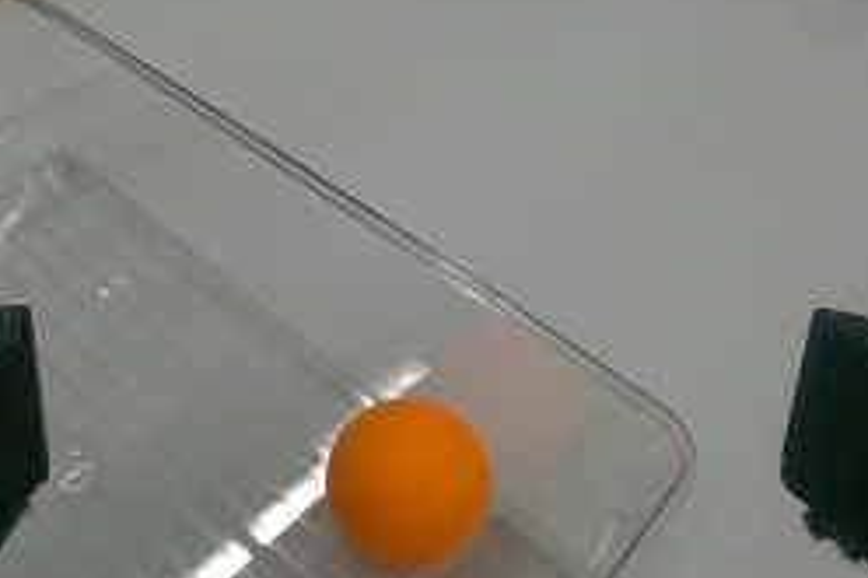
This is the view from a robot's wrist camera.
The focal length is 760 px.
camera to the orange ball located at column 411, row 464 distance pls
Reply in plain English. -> In camera coordinates, the orange ball located at column 411, row 464 has a depth of 17.4cm.
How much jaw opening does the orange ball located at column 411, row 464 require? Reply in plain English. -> Side to side, the width of the orange ball located at column 411, row 464 is about 3.9cm.
